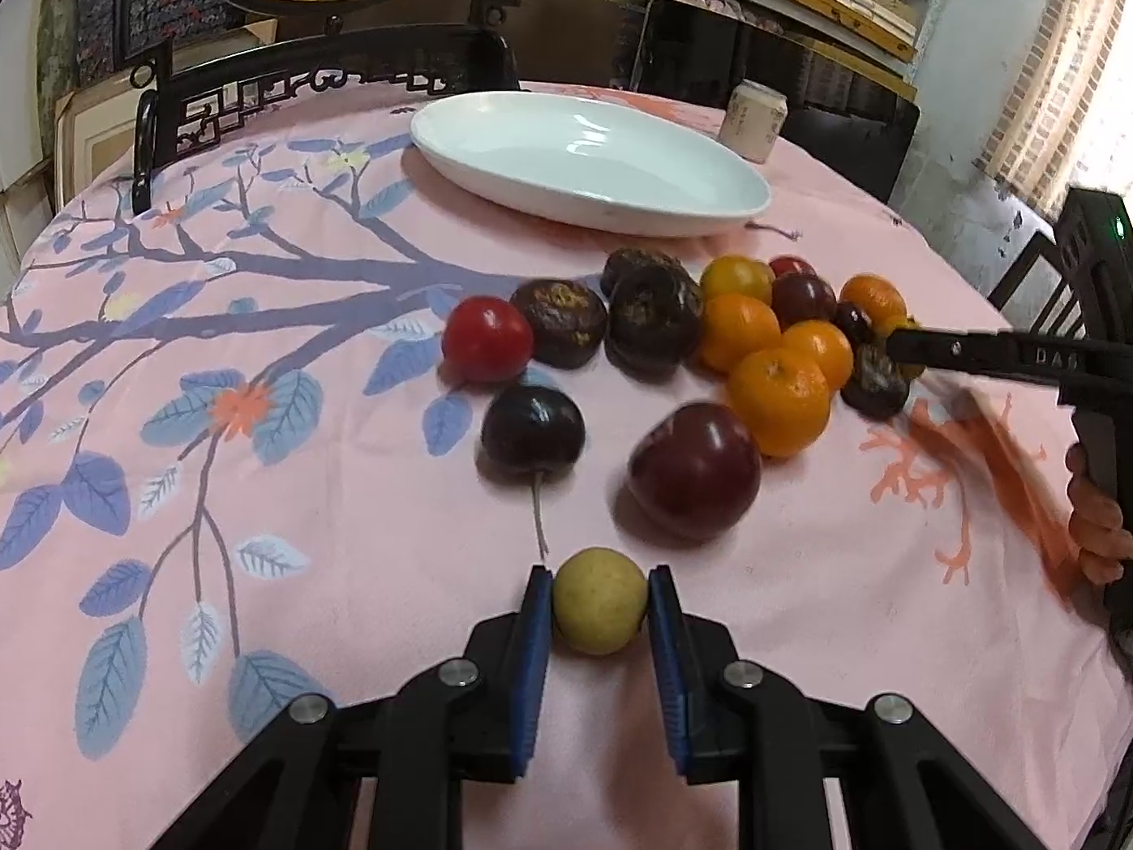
The true width of the dark red plum at (696, 470) is thirty-nine millimetres.
The depth of the red tomato at (487, 337) is one hundred sixty millimetres.
Checking the dark red plum at (696, 470) against the small round yellow-tan fruit at (598, 613), the farther from the camera turns out to be the dark red plum.
The photo places the dark carved chair at (315, 84) at a depth of three hundred eight millimetres.
The width of the red tomato at (487, 337) is thirty-two millimetres.
In reality, the dark cherry at (534, 429) is thirty millimetres wide.
